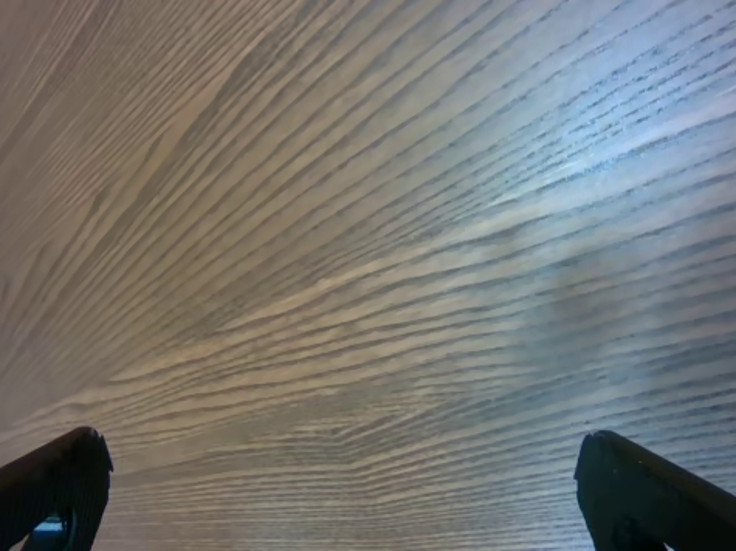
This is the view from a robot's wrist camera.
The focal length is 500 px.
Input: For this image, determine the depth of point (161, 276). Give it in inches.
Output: Roughly 12.4 inches.
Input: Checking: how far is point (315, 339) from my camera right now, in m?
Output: I'd estimate 0.259 metres.
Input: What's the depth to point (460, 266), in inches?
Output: Depth: 8.3 inches.
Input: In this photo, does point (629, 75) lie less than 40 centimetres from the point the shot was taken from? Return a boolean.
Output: true
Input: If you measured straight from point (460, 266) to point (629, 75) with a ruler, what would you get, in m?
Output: Best guess: 0.090 metres.
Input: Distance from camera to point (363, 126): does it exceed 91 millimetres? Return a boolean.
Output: true
